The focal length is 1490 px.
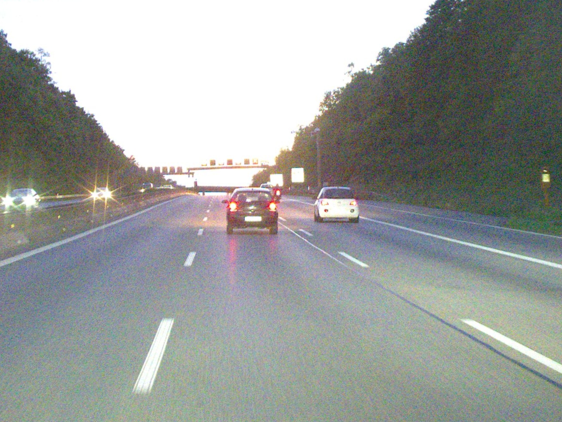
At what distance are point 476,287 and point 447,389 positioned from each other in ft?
38.8

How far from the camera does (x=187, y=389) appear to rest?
11.2 m

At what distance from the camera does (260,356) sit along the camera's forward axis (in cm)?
1341

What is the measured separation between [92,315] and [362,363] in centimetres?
539

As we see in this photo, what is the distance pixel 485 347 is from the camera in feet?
47.8

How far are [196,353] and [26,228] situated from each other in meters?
23.6

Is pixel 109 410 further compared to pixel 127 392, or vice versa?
pixel 127 392

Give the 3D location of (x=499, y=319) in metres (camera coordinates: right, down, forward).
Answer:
(2.55, 1.26, 17.58)

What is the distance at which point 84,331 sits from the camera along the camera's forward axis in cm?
1555

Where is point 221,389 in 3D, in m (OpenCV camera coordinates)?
(-0.45, 1.33, 11.25)

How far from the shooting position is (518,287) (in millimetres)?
23131

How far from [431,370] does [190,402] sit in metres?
2.80

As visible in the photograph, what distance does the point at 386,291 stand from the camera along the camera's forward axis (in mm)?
21794

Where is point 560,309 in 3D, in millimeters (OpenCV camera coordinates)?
(3547, 1244, 19093)

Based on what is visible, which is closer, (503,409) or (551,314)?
(503,409)

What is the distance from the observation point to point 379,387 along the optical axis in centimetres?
1163

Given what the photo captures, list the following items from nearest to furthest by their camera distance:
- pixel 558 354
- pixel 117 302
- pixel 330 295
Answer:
pixel 558 354, pixel 117 302, pixel 330 295

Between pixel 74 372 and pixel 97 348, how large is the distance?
1.86 metres

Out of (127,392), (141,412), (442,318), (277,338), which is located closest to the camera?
(141,412)

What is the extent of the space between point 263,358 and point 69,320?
13.4 feet

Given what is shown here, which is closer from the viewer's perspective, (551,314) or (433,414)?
(433,414)

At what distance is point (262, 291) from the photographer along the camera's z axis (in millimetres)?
21498

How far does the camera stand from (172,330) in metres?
15.7
